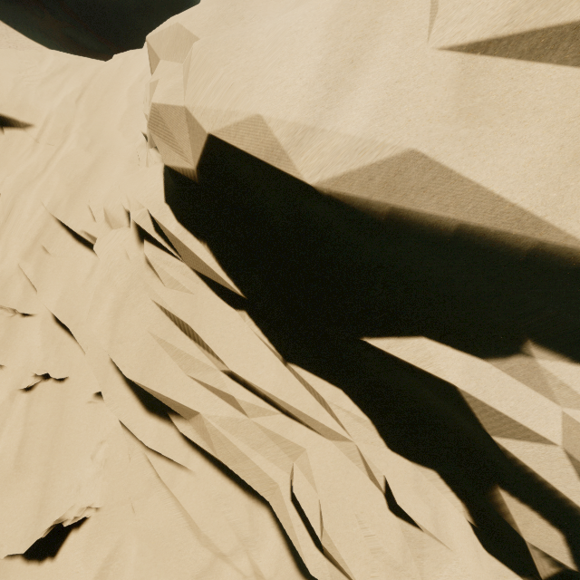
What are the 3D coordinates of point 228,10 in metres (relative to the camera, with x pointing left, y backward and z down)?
(0.79, -3.73, -3.60)

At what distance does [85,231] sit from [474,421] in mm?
9569

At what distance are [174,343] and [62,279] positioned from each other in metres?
5.62

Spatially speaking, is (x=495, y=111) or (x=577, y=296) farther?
(x=577, y=296)

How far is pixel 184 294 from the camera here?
5.00 metres

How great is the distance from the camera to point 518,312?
8.25 feet

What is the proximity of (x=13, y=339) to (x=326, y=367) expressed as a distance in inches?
353

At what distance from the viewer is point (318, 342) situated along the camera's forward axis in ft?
13.6

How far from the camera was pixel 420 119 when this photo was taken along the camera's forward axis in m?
2.12

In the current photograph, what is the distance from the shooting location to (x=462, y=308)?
2.75m

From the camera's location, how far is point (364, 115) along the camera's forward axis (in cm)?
226

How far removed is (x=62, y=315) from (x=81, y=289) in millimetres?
833

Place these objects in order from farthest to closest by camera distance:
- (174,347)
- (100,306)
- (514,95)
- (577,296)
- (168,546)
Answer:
(168,546)
(100,306)
(174,347)
(577,296)
(514,95)

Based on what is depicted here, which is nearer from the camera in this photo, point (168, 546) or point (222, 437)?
point (222, 437)

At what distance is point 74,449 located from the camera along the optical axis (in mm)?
7066

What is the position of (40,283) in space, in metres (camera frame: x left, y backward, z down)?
(6.98, -8.11, -0.19)

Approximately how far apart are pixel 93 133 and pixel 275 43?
11.8 metres

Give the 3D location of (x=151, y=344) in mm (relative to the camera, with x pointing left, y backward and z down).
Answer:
(2474, -5191, 982)

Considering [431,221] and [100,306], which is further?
[100,306]

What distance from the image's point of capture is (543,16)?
1.95 metres

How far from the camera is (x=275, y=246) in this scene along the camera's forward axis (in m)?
3.65

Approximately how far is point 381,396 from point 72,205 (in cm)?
1001

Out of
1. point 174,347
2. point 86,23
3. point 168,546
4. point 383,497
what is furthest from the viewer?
point 86,23
